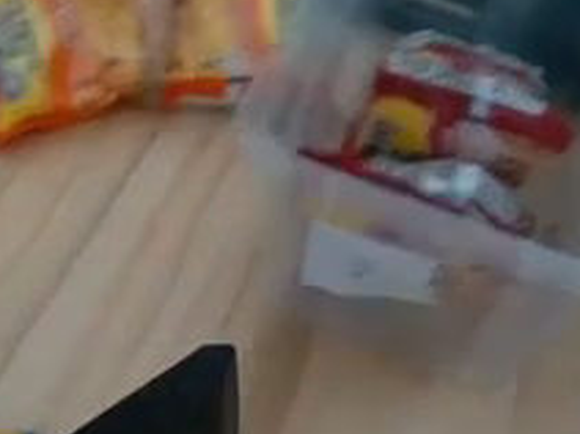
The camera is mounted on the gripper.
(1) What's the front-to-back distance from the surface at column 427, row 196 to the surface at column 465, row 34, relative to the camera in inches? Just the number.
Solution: 7.0
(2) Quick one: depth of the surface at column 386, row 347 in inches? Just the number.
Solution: 19.1
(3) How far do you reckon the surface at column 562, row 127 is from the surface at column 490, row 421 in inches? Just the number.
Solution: 6.4
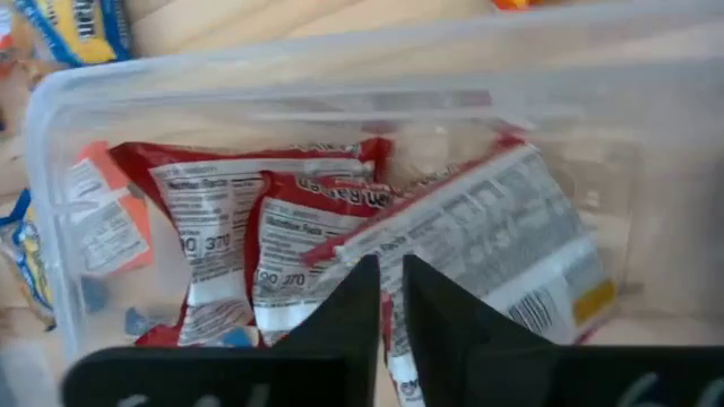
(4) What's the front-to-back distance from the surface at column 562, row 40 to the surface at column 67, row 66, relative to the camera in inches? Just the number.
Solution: 4.4
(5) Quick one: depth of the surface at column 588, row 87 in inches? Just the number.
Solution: 7.2
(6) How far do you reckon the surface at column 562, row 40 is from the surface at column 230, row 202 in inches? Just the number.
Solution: 7.2
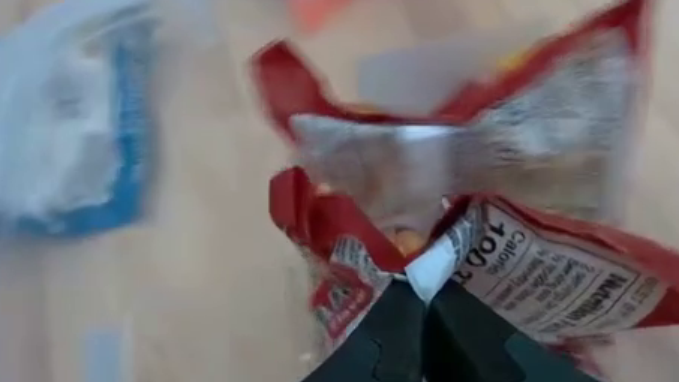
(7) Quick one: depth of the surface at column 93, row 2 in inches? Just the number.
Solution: 14.5
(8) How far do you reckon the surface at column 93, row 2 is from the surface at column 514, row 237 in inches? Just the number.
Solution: 14.5
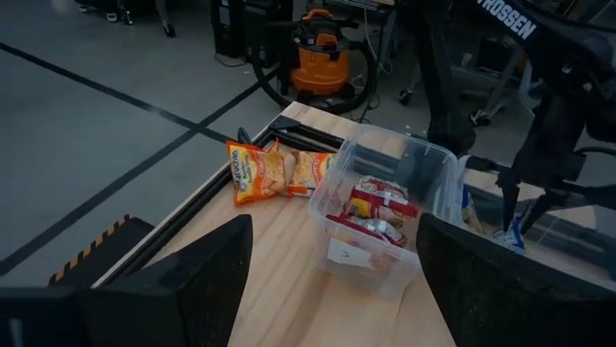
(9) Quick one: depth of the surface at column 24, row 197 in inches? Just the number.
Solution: 64.7
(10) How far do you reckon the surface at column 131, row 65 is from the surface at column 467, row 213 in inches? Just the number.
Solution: 123.5
